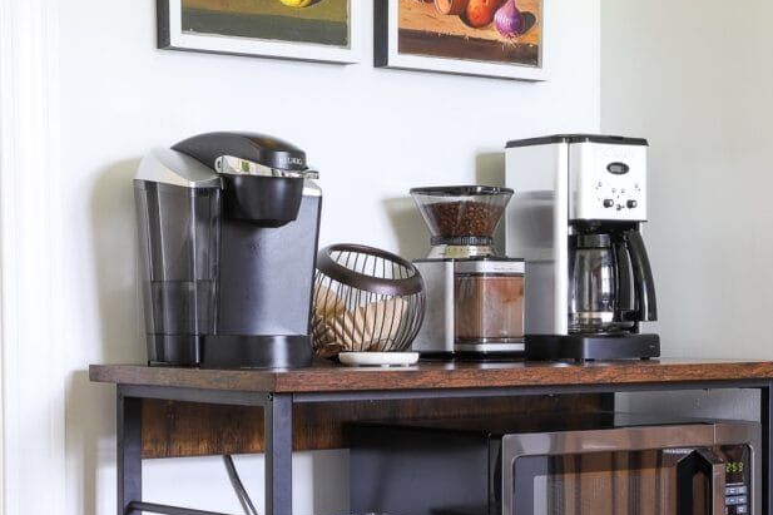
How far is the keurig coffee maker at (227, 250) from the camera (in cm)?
227.0
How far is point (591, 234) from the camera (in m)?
2.65
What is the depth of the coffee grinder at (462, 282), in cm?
256.6
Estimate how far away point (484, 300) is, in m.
2.54
